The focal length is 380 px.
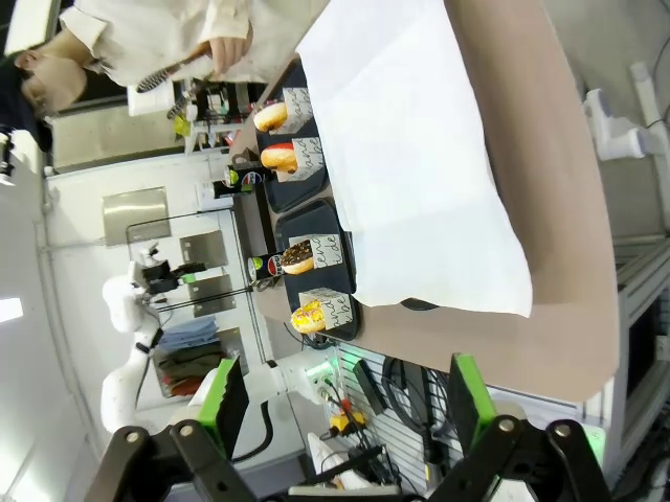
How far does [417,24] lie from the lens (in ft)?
1.111

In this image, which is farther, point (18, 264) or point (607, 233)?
point (18, 264)

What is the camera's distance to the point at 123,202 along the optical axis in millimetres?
3329

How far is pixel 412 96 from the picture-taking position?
0.376 metres

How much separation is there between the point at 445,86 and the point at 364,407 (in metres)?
0.910

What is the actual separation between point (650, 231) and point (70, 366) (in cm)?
427.0

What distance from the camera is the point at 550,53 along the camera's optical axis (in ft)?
0.819

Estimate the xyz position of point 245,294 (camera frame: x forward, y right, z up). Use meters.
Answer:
(3.974, -0.967, -0.386)

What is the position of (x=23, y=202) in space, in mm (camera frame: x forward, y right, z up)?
(2536, -2789, 501)

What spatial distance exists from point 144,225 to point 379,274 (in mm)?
3531

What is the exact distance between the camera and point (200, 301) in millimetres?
3762

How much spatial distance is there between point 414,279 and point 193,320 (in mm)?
3696

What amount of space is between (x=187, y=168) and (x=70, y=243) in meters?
1.443

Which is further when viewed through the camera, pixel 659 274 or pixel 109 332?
pixel 109 332

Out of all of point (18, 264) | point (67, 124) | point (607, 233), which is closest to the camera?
point (607, 233)

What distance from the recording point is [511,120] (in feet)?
1.009

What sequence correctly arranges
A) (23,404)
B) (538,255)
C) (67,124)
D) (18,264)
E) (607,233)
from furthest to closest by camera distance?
(67,124)
(18,264)
(23,404)
(538,255)
(607,233)

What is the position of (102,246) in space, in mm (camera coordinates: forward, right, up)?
(3264, -2314, 120)

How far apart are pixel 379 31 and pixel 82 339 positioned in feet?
12.973

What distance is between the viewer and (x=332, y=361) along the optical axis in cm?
115.1

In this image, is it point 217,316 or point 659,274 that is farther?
point 217,316

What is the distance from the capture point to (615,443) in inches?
12.41

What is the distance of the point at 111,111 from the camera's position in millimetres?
3293
